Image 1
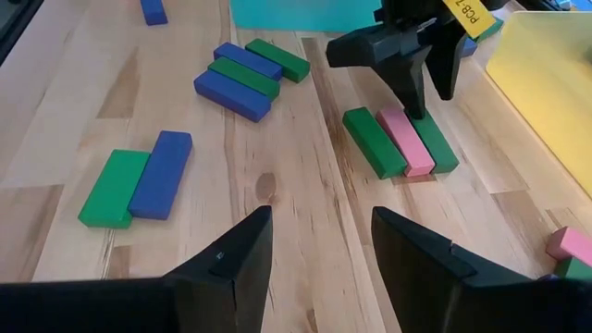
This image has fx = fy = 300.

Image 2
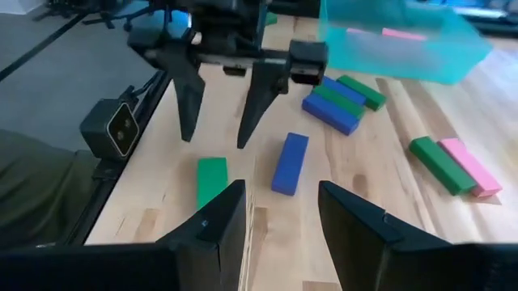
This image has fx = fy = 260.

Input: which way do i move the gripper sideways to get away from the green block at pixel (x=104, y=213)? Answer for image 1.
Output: Right.
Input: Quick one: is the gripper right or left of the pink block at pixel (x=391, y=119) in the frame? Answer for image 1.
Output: Left.
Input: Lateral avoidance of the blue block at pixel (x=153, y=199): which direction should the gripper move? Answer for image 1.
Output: Right.
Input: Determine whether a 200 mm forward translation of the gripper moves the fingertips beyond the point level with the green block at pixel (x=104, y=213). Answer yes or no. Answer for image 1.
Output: Yes.
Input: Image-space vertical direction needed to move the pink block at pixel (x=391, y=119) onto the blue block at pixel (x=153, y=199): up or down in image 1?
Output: Down.
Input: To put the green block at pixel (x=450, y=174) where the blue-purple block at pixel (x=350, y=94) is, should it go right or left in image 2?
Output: Left.
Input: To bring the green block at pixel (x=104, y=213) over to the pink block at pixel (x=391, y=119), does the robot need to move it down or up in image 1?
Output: Up.
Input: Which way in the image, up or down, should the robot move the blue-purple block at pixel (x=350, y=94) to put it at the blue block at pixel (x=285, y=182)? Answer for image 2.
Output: Down.
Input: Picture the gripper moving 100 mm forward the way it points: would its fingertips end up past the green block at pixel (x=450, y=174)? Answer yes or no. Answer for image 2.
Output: No.
